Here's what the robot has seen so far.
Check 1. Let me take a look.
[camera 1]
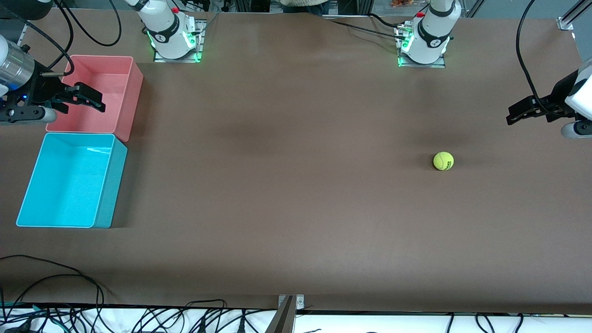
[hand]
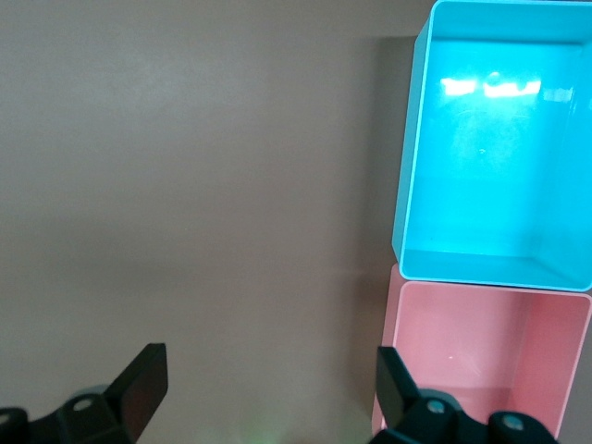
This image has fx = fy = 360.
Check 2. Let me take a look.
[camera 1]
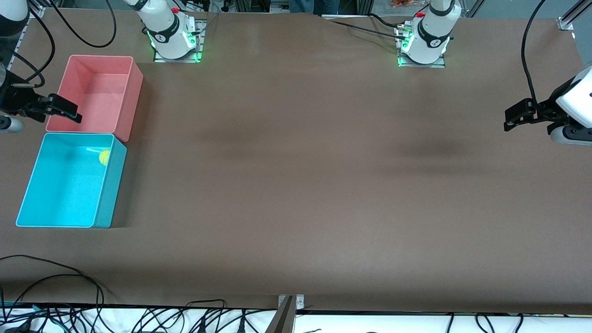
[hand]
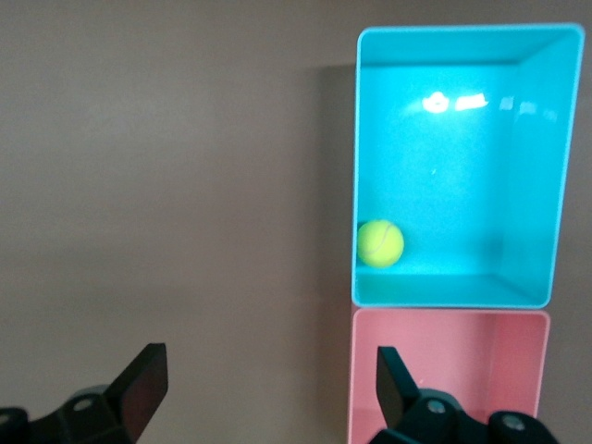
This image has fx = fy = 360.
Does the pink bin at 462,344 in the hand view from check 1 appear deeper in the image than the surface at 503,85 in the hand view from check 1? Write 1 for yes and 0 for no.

1

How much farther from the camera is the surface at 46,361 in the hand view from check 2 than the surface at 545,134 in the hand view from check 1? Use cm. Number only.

8.8

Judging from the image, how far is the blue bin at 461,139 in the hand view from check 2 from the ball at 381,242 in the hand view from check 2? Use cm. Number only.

18.8

